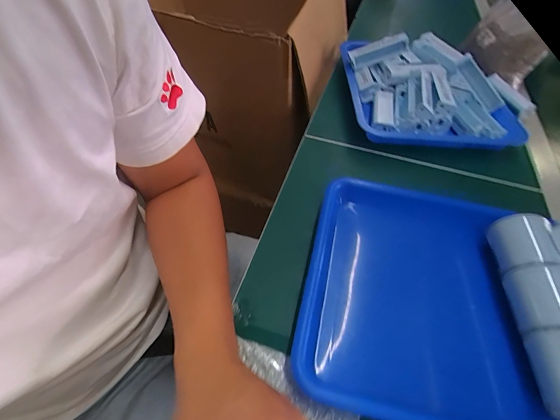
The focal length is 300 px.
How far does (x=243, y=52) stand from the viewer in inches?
19.82

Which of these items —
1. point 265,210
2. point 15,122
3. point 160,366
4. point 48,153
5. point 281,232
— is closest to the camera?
point 15,122

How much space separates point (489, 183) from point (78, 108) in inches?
19.82

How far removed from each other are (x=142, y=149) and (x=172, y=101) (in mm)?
51

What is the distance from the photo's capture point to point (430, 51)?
23.88 inches

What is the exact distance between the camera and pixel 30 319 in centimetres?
23.3

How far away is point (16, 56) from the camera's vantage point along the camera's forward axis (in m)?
0.160

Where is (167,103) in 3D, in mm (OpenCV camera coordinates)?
(-101, -96, 272)

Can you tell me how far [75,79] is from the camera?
191 mm

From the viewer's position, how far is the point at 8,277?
19.7cm

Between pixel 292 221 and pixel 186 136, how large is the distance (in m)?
0.348

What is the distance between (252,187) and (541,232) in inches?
19.64

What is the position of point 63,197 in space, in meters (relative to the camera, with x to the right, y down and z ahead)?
(-0.148, -0.008, 0.207)

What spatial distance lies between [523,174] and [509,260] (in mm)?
199

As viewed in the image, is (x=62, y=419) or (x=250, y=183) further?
(x=250, y=183)

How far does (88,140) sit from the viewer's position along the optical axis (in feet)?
0.701

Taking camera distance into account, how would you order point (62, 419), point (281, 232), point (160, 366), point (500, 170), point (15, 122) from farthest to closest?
point (281, 232)
point (500, 170)
point (160, 366)
point (62, 419)
point (15, 122)

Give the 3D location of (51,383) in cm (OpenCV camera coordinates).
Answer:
(-18.6, 14.1, 24.7)

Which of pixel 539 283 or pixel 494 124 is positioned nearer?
pixel 539 283

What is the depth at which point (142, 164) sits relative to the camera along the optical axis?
281mm

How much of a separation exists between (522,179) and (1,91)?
0.561 m

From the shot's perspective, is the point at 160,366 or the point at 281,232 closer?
the point at 160,366

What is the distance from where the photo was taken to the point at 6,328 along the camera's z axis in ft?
0.718
